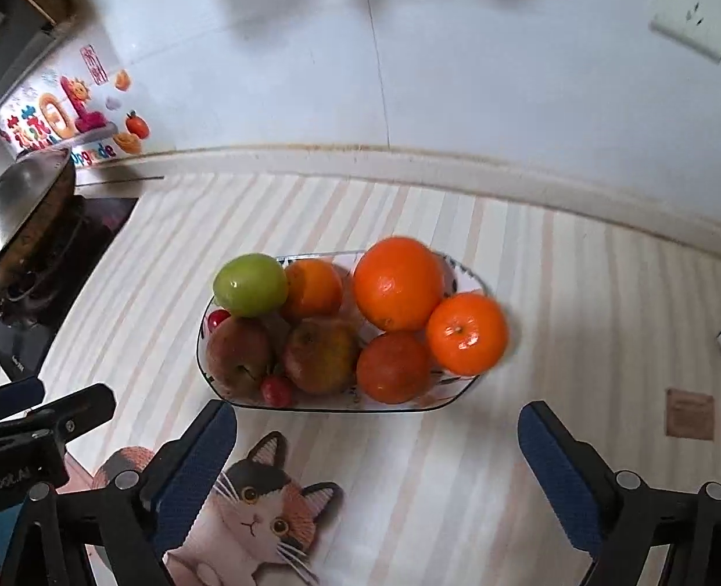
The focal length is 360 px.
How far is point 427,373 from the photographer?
26.2 cm

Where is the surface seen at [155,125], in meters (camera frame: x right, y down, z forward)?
(-0.346, -0.282, 0.484)

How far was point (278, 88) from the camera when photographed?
383 mm

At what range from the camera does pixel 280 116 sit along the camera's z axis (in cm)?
42.2

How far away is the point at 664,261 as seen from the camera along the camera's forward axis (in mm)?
321

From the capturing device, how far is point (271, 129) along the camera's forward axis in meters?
0.446

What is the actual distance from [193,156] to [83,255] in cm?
26.9

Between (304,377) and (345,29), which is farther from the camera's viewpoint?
(345,29)

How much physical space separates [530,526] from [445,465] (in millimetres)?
91

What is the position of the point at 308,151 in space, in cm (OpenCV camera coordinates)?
(-7.0, -18.8, 45.0)

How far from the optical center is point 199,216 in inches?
18.93

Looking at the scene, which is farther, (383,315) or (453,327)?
(383,315)

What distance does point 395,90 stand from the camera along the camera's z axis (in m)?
0.348

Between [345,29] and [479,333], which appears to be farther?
[345,29]

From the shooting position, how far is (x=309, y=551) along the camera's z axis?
235 mm

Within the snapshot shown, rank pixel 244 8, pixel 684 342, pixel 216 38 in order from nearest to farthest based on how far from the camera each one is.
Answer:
pixel 684 342 < pixel 244 8 < pixel 216 38

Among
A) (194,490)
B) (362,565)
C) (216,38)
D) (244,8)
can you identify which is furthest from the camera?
(216,38)

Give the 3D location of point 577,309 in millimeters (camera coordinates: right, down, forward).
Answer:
(217, 15, 314)

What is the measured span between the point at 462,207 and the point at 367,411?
260 millimetres

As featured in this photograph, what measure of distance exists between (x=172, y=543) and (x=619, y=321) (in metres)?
0.390

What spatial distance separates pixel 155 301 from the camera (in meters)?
0.408

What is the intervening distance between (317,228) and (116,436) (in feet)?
1.128

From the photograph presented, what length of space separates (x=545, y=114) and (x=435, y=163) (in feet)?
0.474
